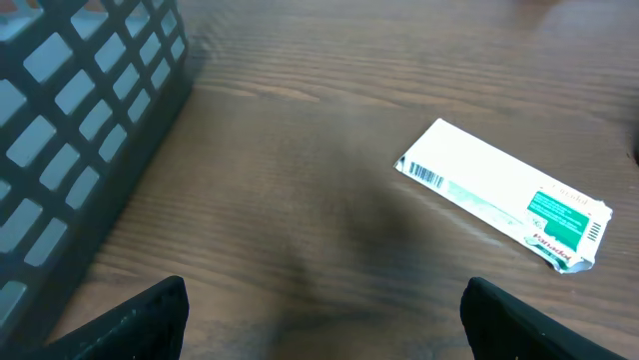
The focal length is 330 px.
Estimate the camera's range to the point at x=319, y=202. Give it in centimeters. about 24.4 cm
Compute the depth of the point at x=194, y=146 in camera coordinates. Give it in centimeters. about 28.0 cm
What distance separates the point at x=2, y=89 from the point at x=80, y=215? Give it in centimeters. about 8.4 cm
the depth at the point at x=2, y=89? Give it in centimeters. about 14.3 cm
Tell me if the point at x=80, y=215 is farther away than the point at x=552, y=122. (yes/no) no
distance from camera to the point at x=62, y=265? Give it in centimeters. about 19.4 cm
